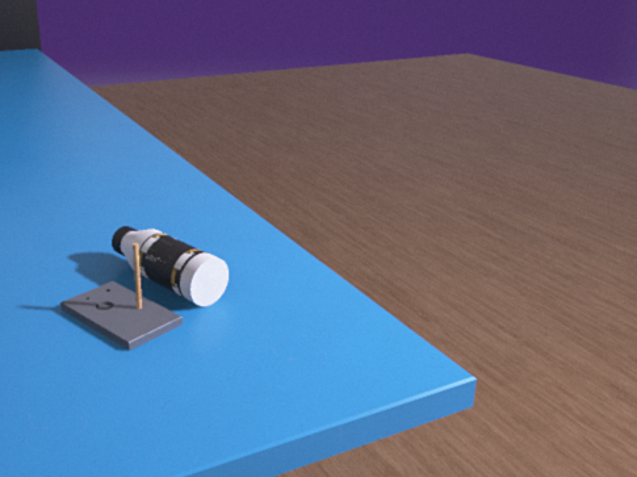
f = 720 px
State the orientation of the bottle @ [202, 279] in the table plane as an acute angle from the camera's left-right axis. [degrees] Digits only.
40
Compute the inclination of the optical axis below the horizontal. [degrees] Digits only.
24
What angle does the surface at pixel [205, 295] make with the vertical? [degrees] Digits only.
0
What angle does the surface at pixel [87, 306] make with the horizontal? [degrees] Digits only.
0
